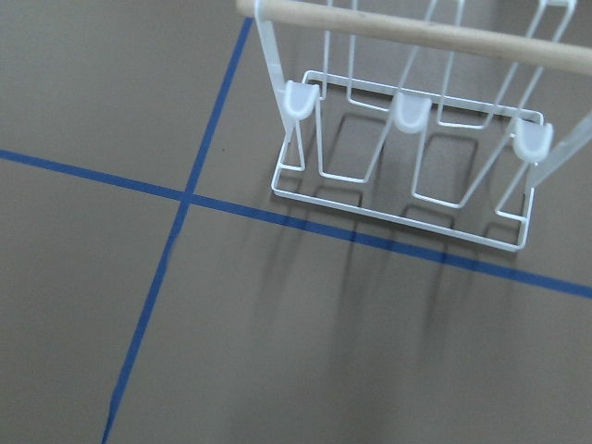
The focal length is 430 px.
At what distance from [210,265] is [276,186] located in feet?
0.323

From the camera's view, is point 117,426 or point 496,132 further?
point 496,132

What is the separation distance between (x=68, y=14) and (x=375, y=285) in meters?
0.472

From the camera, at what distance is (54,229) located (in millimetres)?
433

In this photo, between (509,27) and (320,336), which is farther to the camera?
(509,27)

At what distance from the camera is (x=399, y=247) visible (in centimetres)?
38.8

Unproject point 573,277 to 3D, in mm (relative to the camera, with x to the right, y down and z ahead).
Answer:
(236, 49, 364)

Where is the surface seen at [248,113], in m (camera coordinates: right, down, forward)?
(-0.050, -0.111, 0.442)

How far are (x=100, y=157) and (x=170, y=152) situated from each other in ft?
0.252

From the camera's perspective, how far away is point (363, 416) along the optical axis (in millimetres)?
355

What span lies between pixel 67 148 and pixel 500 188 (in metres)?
0.439

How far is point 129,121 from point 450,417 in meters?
0.419

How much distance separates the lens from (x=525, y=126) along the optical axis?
0.785 feet

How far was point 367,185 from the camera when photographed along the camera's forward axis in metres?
0.406

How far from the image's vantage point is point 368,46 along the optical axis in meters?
0.445

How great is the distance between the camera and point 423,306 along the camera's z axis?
0.372 m

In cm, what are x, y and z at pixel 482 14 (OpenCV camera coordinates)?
(19.1, -21.3, 44.0)

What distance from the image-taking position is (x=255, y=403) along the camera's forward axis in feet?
1.204

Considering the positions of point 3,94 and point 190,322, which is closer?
point 190,322

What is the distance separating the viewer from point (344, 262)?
390 mm

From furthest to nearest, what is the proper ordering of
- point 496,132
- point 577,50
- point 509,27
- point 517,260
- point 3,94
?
point 3,94, point 509,27, point 496,132, point 517,260, point 577,50

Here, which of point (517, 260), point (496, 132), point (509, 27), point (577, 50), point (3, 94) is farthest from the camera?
point (3, 94)

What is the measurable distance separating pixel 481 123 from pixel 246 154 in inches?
9.04
